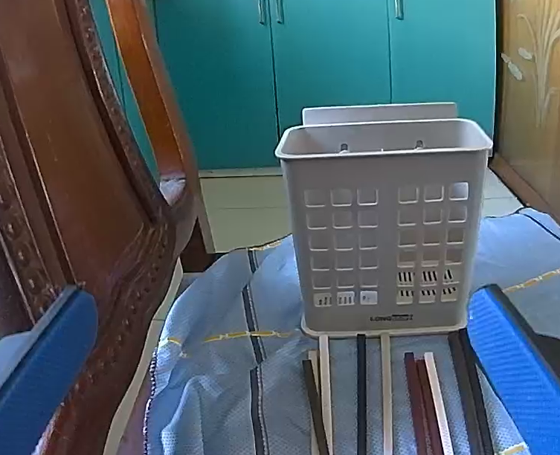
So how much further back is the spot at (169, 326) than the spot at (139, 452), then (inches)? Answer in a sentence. Depth-wise, the spot at (169, 326) exceeds the spot at (139, 452) by 3.6 inches.
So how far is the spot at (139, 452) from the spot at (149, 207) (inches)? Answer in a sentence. The distance of the spot at (139, 452) from the spot at (149, 207) is about 6.9 inches.
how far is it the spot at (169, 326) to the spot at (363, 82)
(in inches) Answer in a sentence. The distance separating the spot at (169, 326) and the spot at (363, 82) is roughly 55.2 inches.
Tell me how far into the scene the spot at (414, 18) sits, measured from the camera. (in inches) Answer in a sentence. The camera is separated from the spot at (414, 18) by 56.3 inches.
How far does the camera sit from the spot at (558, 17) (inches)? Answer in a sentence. The estimated depth of the spot at (558, 17) from the camera is 40.1 inches.
